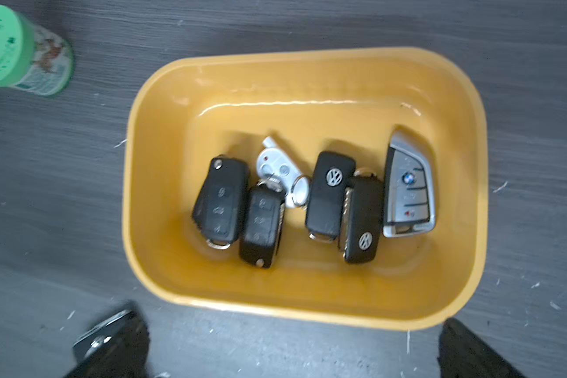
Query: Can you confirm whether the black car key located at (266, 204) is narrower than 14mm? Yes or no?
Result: No
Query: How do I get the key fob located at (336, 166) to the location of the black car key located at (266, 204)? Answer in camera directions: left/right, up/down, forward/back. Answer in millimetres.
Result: Left 56mm, down 29mm and forward 4mm
